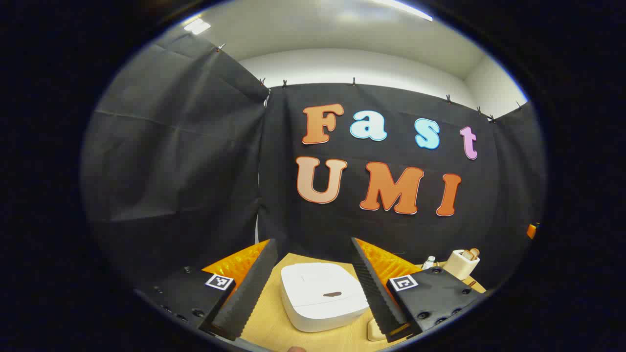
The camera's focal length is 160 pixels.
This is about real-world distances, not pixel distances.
- the point at (x=196, y=261) distance from the point at (x=271, y=64): 180.8 cm
- the point at (x=279, y=273)/the point at (x=243, y=91) farther from lens: the point at (x=243, y=91)
- closed white rice cooker (x, y): (x=323, y=295)
